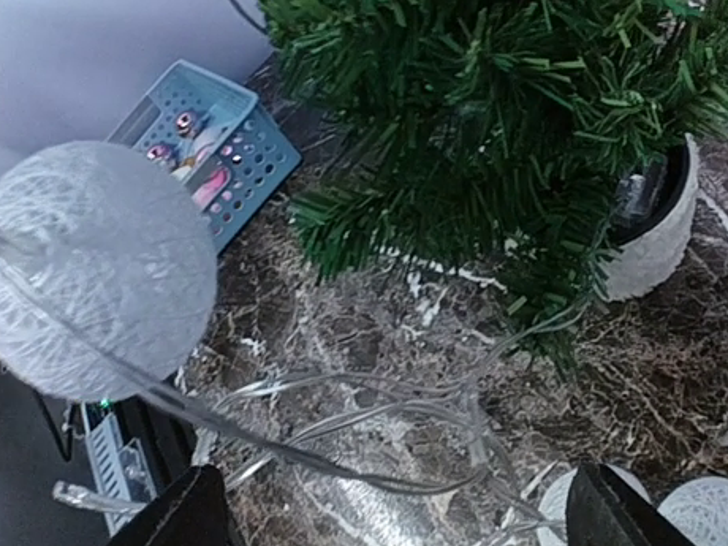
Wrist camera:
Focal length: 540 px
The white pot at x=648, y=260, relative to the gripper: left side or right side? Tell me briefly. -> Easy: right.
what's the side-to-side gap from the fingers to the tree at x=485, y=8
Answer in a sentence. -> It comes to 1.9 cm right.
Where is the white ball at x=122, y=280 relative to my fingertips, in my own frame? Tell me briefly. -> Approximately 4.2 cm left, 4.7 cm up and 0.2 cm forward.
To get the tree at x=485, y=8 straight ahead of the gripper, up or down in its camera view? Tell me briefly. -> Up from the camera's view.
Project the fingertip-to-white pot at x=648, y=260 vector onto the approach axis: how long is it? Tell me briefly. -> Roughly 14.5 cm.
How much reach is still needed along the approach axis to get level with the tree at x=485, y=8? Tell me briefly. -> 6.1 cm in the pointing direction.
